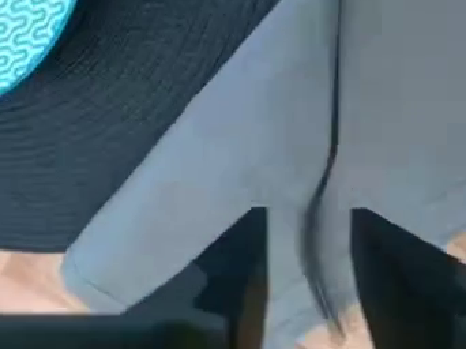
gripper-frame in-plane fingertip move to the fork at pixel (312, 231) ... 0.2 inches to the right and 1.8 inches down
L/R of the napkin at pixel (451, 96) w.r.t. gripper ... Right
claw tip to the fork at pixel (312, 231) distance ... 3.6 inches
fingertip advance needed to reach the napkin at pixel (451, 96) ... 2.6 inches
